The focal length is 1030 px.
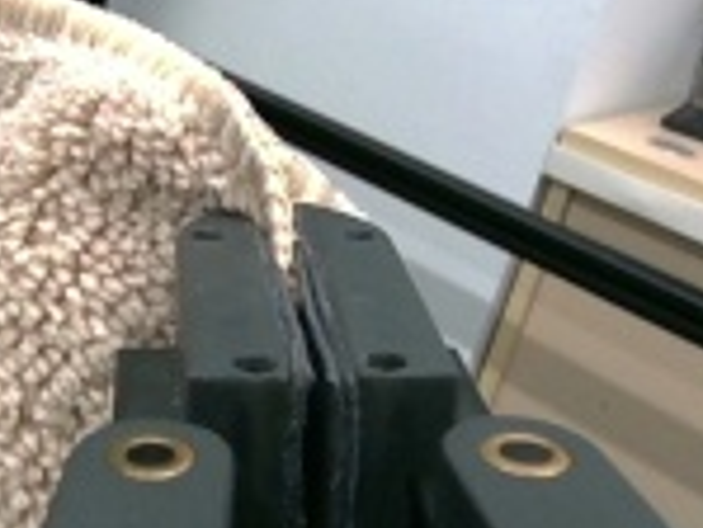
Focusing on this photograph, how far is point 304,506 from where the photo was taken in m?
0.087

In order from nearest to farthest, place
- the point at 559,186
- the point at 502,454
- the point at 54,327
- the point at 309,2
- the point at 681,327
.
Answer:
1. the point at 502,454
2. the point at 54,327
3. the point at 681,327
4. the point at 559,186
5. the point at 309,2

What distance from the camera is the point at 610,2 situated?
4.140 ft

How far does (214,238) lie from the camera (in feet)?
0.350

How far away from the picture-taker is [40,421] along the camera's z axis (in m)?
0.107

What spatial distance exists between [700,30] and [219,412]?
1601 mm

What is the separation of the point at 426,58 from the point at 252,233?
129.8 cm

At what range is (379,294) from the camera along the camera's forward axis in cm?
9.3

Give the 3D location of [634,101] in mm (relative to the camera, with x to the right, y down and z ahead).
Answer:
(379, -224, 1474)

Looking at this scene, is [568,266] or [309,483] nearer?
[309,483]

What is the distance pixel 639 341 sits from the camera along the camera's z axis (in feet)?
4.422

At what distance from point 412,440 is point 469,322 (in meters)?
1.354

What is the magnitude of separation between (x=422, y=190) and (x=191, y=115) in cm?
96.2

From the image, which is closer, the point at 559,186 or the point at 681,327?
the point at 681,327

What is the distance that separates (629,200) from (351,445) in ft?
4.025

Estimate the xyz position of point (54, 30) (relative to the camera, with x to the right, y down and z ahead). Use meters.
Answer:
(-0.044, -0.035, 0.146)

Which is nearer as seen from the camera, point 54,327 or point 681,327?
point 54,327

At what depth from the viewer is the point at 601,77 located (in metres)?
1.345

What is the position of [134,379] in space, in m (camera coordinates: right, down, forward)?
(-0.019, 0.010, 0.089)

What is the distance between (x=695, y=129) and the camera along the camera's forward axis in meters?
1.426

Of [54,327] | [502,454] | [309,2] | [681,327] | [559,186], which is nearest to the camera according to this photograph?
[502,454]

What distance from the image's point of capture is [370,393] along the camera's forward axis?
7.9 cm

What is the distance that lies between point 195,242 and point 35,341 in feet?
0.070
